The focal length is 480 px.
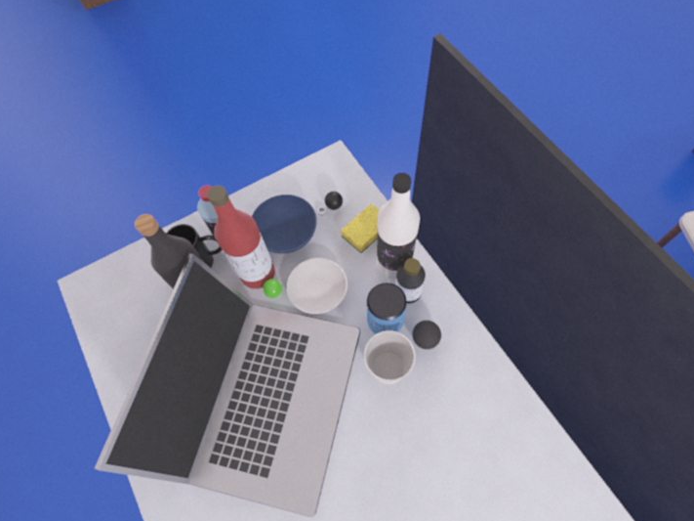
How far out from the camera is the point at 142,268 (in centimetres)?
105.0

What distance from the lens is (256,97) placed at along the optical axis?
2.484 meters

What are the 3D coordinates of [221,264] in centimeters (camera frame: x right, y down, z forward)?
(-27.3, 0.8, 104.5)

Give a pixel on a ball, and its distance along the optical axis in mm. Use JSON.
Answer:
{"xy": [333, 200], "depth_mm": 1058}

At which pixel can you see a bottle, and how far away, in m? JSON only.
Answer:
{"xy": [411, 279], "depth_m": 0.895}

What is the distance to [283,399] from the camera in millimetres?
899

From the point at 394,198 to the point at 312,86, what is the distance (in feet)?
6.275

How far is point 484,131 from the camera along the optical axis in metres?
1.085

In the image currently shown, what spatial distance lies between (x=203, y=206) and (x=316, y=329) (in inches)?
13.10

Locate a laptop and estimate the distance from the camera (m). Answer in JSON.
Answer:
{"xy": [234, 397], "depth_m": 0.905}

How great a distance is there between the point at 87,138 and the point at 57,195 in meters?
0.341

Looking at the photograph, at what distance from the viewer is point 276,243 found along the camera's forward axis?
1056 millimetres

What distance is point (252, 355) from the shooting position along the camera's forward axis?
0.939 m

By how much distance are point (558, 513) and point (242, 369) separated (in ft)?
2.022

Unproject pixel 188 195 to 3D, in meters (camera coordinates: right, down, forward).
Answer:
(-0.731, -0.303, 2.231)

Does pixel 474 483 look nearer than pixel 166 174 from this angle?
Yes

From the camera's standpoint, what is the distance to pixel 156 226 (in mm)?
753

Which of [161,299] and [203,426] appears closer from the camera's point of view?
[203,426]

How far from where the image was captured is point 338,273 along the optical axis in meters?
1.004

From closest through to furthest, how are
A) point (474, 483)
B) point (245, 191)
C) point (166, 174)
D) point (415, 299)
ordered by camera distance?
point (474, 483) → point (415, 299) → point (245, 191) → point (166, 174)
